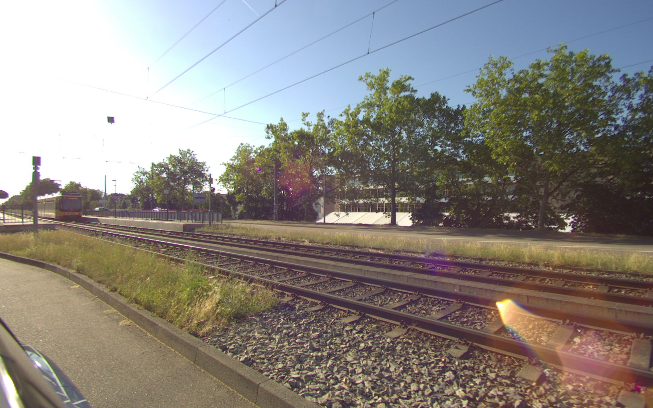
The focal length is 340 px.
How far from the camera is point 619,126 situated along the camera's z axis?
22.1 m

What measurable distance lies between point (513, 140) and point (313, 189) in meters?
25.7

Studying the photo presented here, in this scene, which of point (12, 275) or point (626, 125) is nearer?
point (12, 275)

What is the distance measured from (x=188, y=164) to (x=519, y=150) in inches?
2330

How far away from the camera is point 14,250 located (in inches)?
422

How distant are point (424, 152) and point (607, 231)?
41.2 ft

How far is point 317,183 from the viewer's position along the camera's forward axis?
127ft

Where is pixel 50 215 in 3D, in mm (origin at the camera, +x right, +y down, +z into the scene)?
(-34549, 1566, 43335)

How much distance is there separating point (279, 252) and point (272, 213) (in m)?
41.9

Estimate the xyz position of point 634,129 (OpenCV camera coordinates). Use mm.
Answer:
(18005, -4082, 19511)

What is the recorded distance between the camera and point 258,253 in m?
9.82

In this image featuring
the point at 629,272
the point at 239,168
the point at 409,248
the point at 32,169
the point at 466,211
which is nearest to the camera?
the point at 629,272

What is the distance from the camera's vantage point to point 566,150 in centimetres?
2102

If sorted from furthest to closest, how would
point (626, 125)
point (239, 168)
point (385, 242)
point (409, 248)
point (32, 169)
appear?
point (239, 168), point (626, 125), point (32, 169), point (385, 242), point (409, 248)

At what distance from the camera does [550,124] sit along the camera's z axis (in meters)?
21.2

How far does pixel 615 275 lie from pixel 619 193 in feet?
66.6

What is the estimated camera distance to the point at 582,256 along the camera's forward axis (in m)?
8.12

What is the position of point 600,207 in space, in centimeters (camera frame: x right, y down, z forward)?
(1778, 29, 2166)

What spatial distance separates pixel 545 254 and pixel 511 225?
22.3 metres

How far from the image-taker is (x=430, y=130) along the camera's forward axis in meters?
27.9

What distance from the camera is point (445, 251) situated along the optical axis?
996 cm

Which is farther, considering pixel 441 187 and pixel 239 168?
pixel 239 168

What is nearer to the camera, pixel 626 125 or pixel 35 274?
pixel 35 274
